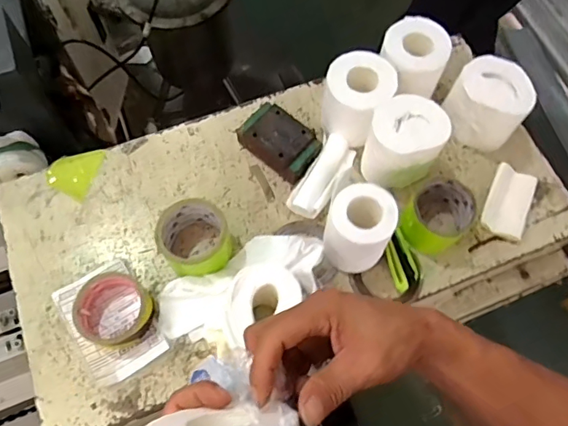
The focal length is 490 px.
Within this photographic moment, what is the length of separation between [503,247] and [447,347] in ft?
1.24

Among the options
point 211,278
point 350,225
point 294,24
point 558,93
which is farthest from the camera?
point 294,24

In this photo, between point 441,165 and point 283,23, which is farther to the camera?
point 283,23

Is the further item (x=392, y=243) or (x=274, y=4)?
(x=274, y=4)

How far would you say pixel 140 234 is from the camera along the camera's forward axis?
68.7cm

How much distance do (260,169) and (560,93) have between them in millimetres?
1405

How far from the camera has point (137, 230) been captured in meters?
0.69

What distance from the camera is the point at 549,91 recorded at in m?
1.69

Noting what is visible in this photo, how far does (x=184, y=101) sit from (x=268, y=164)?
103.5 cm

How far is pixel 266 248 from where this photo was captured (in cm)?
64.7

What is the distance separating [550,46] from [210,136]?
4.799ft

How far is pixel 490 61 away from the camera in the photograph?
0.67 meters

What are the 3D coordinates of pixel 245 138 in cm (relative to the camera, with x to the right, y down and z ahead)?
(-5.5, -10.8, 70.4)

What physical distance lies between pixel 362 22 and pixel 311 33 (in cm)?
34.1

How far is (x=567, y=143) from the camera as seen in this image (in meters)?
1.62

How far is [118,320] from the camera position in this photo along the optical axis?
2.101ft

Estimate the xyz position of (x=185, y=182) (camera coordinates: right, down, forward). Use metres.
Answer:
(-0.144, -0.045, 0.714)

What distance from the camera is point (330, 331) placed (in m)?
0.34

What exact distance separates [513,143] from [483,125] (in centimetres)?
11.0

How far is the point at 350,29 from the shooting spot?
7.549ft

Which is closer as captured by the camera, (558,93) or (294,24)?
(558,93)

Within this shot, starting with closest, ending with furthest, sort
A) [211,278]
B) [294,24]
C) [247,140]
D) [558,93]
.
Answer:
[211,278] → [247,140] → [558,93] → [294,24]

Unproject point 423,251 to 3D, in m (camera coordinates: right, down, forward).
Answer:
(0.197, 0.054, 0.687)
